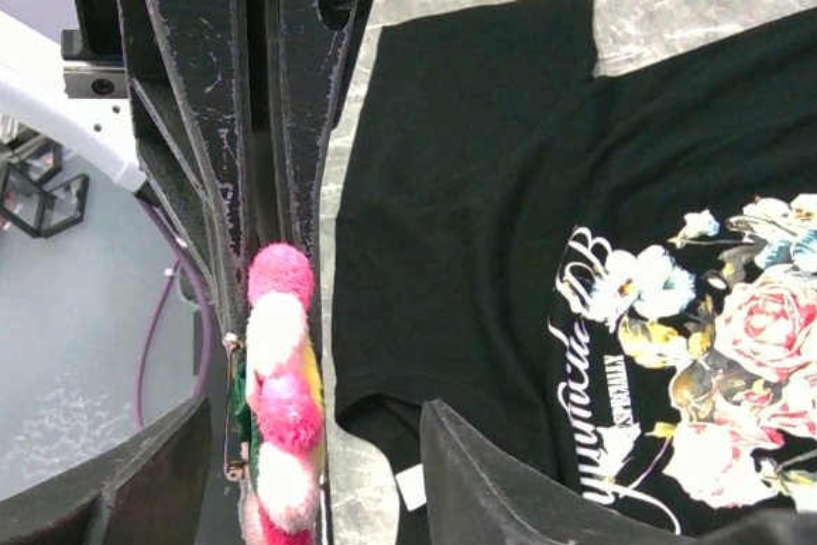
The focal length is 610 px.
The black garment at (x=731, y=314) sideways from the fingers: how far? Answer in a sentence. That's 235 mm right.
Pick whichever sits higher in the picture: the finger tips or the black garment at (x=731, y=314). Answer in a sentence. The black garment at (x=731, y=314) is higher in the picture.
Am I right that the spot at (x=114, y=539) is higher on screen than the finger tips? No.
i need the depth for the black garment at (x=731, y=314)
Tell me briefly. Depth: 354 mm.
